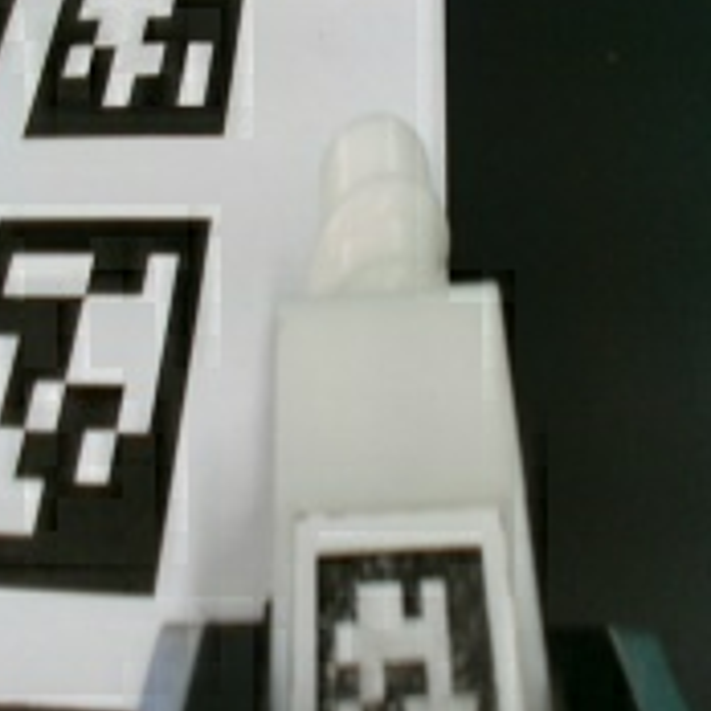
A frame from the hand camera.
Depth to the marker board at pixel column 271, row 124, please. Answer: ~146 mm
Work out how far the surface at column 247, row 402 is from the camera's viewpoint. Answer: ~121 mm
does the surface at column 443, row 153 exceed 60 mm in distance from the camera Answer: yes
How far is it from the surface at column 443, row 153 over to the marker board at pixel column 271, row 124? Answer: ~39 mm
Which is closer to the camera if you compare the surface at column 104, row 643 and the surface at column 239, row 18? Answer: the surface at column 104, row 643
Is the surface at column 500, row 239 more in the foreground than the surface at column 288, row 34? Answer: yes
